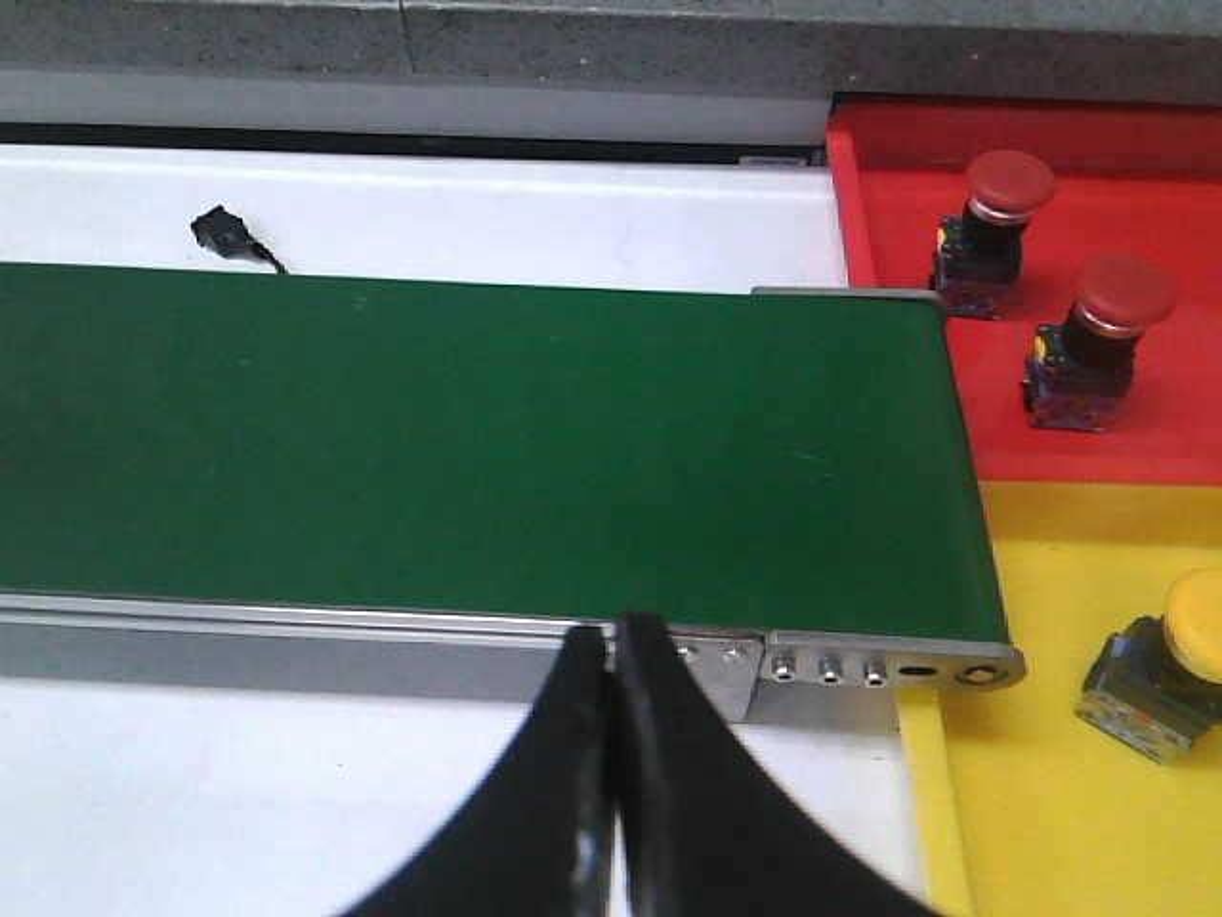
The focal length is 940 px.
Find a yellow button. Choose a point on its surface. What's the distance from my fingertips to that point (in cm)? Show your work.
Where the fingertips would meet: at (629, 694), depth ~ 11.7 cm
Yellow button: at (1194, 600), depth ~ 29.2 cm
Forward = object depth - fingertip depth = 29.2 - 11.7 = 17.5 cm
Right of the fingertips ~ 17.8 cm
Down from the fingertips ~ 1.9 cm
Straight-line distance = sqrt(forward**2 + right**2 + down**2) = sqrt(17.5**2 + 17.8**2 + 1.9**2) = 25.0 cm
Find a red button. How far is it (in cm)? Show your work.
Location: (1007, 180)
Edge pixels: (969, 181), (1054, 181)
Span in pixels = 1054 - 969 = 85 px
True span ~ 3.6 cm
Depth = focal length * true span / span in pixels = 940 * 3.6 / 85 = 39.8 cm
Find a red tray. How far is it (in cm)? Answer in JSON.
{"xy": [1138, 170], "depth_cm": 52.6}
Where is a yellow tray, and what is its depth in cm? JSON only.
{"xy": [1045, 816], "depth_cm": 32.6}
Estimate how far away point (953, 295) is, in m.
0.458
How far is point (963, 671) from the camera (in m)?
0.296
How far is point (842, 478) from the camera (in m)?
0.331
